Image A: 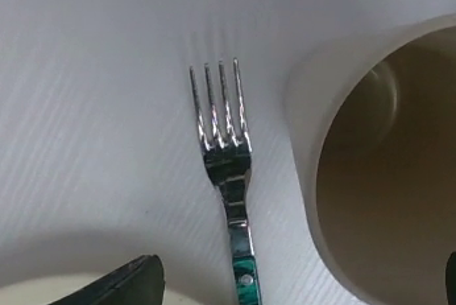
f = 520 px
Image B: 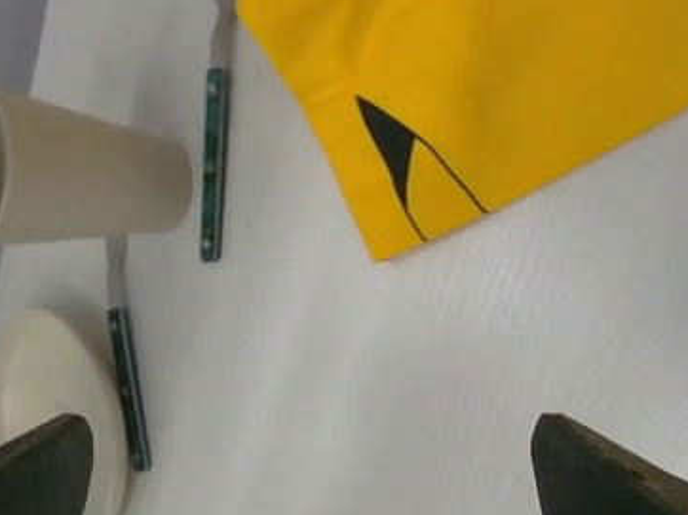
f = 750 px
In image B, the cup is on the left.
